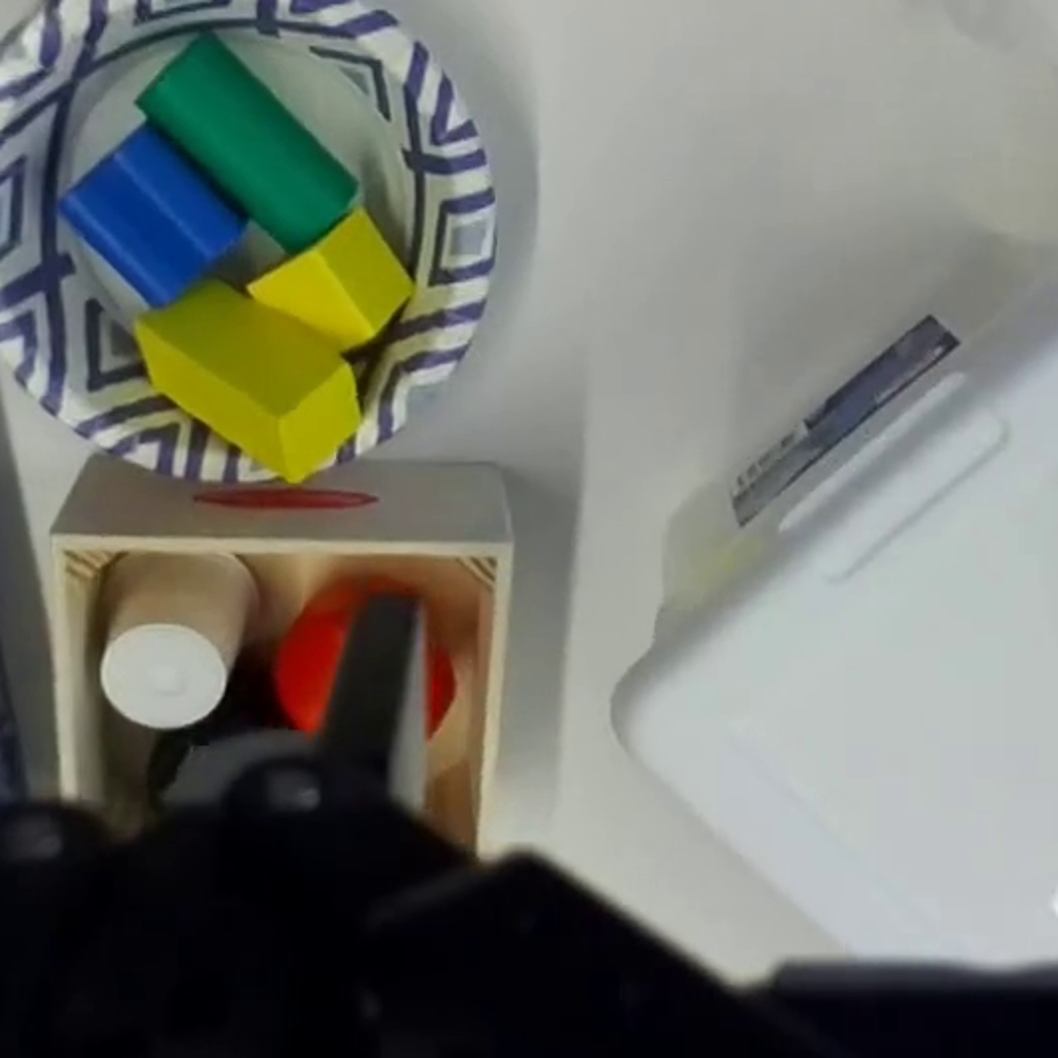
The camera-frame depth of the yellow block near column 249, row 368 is 16 inches.
